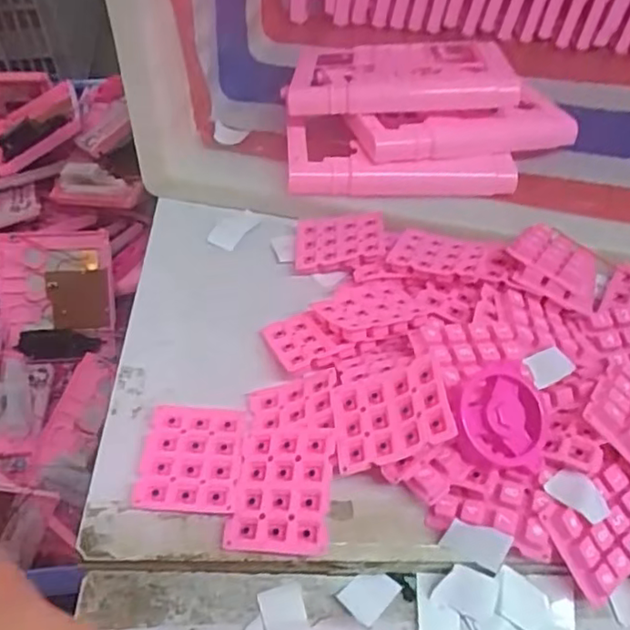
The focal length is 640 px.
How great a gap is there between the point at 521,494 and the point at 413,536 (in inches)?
2.23

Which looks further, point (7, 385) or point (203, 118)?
point (7, 385)

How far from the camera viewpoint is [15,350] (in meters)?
0.781

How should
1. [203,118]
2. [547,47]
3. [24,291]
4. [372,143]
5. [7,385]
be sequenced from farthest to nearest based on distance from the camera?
[24,291], [7,385], [547,47], [203,118], [372,143]

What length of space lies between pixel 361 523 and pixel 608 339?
0.183 m

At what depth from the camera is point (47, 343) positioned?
80.7cm

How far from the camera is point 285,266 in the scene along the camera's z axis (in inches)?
17.30

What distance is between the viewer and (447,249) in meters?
0.414

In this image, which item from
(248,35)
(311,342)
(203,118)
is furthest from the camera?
(248,35)

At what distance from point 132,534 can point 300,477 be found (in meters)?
0.087

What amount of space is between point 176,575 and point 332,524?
0.080 meters

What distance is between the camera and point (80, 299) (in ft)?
2.660

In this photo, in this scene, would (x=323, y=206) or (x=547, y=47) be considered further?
(x=547, y=47)

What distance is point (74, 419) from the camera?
2.429ft

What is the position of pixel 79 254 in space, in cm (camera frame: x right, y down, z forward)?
(-30.1, -7.7, 81.7)

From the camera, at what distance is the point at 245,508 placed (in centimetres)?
31.1

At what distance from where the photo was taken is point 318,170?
1.481ft

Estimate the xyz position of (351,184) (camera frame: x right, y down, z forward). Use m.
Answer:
(0.026, -0.092, 0.450)

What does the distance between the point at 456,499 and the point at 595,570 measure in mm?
69

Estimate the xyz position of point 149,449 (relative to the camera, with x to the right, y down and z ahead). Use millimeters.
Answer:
(-86, 70, 333)

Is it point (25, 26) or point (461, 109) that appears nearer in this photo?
point (461, 109)

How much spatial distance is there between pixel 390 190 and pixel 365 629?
28.3 cm

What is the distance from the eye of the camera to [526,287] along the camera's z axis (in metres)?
0.389
